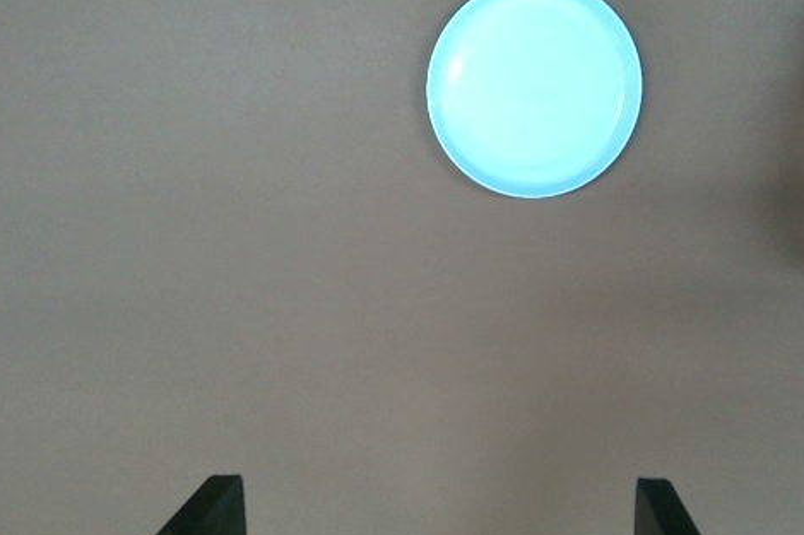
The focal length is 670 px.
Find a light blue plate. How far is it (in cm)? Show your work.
Pixel: (534, 79)
Opposite edges: (428, 88), (640, 88)
Apparent span = 640 - 428 = 212 px
Physical span ~ 18.4 cm
Depth = focal length * physical span / apparent span = 670 * 18.4 / 212 = 58.2 cm
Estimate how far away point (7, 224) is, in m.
0.634
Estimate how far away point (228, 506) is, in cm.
14.2
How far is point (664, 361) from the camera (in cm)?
64.7
